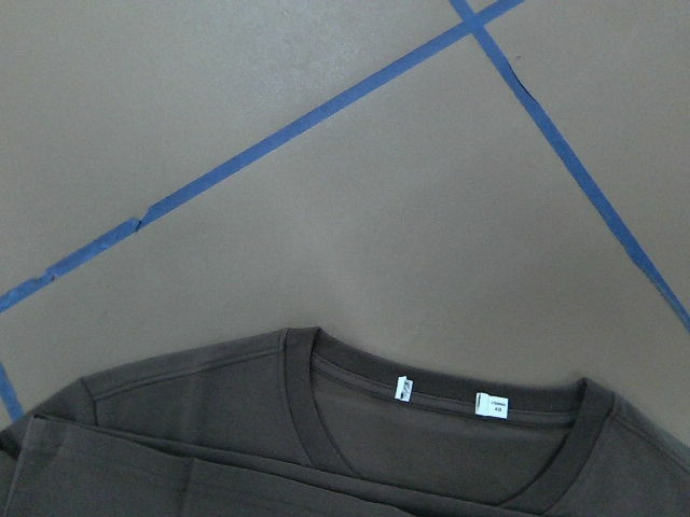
what is distance of the point at (616,427) to the camera
Measure in cm. Just the number.
Answer: 30
What's the distance from my viewpoint to the point at (314,117)? Measure in cm. Just the number.
Answer: 34
Roughly how far is the point at (115,423) from the point at (159,441) in the actual scene? Measure in cm. Just the number.
Answer: 3
What's the straight distance from the point at (616,427) over to the point at (118,463)? Measure in cm. Just the number.
Answer: 31
what depth is the point at (159,441) at
Measure in cm. Just the number.
Answer: 31
What's the distance between the point at (382,167) and the point at (435,381)? Measure in cm. Just the number.
Answer: 14
